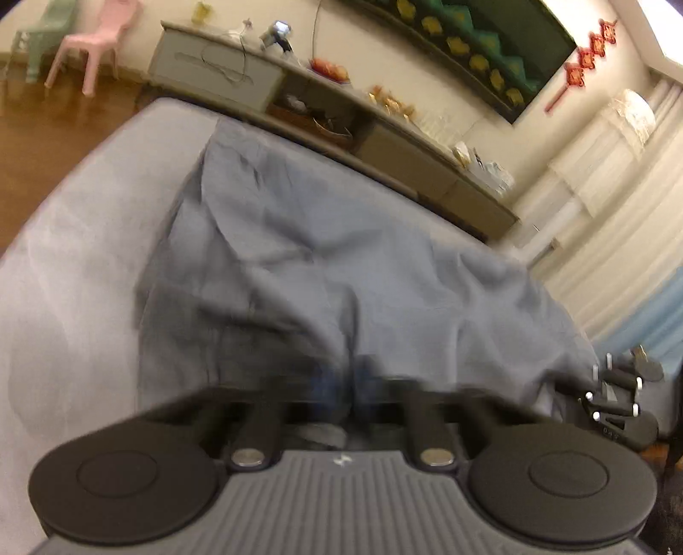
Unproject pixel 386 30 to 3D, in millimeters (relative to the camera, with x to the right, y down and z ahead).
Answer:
(217, -1328, 1224)

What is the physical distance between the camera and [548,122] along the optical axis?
1593 mm

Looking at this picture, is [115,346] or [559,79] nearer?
[115,346]

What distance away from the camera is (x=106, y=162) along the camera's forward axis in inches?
8.06

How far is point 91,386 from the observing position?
0.112 meters

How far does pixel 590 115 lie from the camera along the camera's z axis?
1505mm

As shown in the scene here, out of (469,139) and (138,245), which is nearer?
(138,245)

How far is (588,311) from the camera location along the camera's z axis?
64.10 inches

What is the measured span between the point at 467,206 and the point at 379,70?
0.913 meters

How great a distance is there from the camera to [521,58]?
122.2cm

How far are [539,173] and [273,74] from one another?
1.902m

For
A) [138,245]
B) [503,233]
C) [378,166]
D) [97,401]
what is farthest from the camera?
[503,233]

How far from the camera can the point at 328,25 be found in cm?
119.3

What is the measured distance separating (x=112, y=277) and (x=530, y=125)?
7.425 ft

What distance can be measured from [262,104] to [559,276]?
209.3cm

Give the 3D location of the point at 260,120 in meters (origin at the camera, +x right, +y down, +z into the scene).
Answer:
(-0.382, -0.766, 1.268)

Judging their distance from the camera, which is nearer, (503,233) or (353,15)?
(353,15)

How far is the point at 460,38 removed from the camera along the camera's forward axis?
117.6cm

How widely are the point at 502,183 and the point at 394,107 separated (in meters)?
0.880

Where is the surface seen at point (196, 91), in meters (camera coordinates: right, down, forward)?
(-0.650, -0.871, 1.093)

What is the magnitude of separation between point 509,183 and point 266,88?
1.616 m

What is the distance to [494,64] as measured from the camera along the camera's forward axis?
1.273 m

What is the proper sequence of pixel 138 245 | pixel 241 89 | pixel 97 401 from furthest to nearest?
pixel 241 89
pixel 138 245
pixel 97 401
